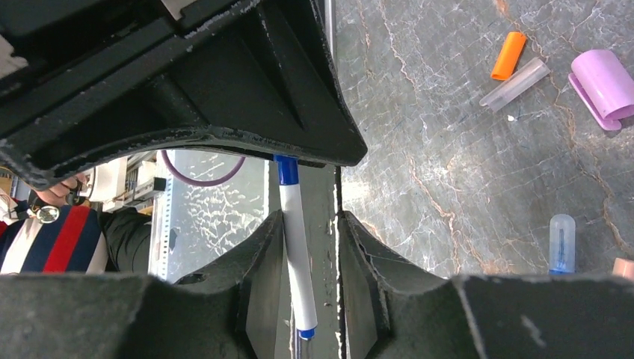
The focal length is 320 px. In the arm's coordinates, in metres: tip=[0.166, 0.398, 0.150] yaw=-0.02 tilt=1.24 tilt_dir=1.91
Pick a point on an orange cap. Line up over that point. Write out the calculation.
Orange cap: pixel (516, 39)
Where the gripper would land: (311, 216)
Error right in the image ~ 0.066 m
Error up in the image ~ 0.124 m
Image right, in the arm's axes = (cos(yaw), sin(yaw)) = (cos(-0.02), sin(-0.02)) = (1.000, -0.020)
Image up, in the arm's axes = (-sin(yaw), cos(yaw)) = (0.020, 1.000)
Move = error right * image right + error up * image up = 0.066 * (1.000, -0.020) + 0.124 * (0.020, 1.000) = (0.068, 0.123) m
New position = tip + move = (0.166, 0.398) + (0.068, 0.123) = (0.234, 0.521) m
Distance to move = sqrt(0.068**2 + 0.123**2) = 0.141 m
Lined up before moving (within 0.02 m)? 0.141 >= 0.02, so no
